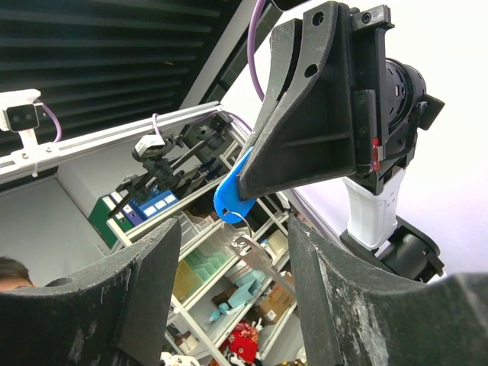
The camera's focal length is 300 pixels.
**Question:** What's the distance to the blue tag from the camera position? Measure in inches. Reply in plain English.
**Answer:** The depth of the blue tag is 5.7 inches.

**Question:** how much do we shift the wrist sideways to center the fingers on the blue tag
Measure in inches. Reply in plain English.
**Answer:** In the left-right direction, the blue tag is displaced from the claw by 0.1 inches left.

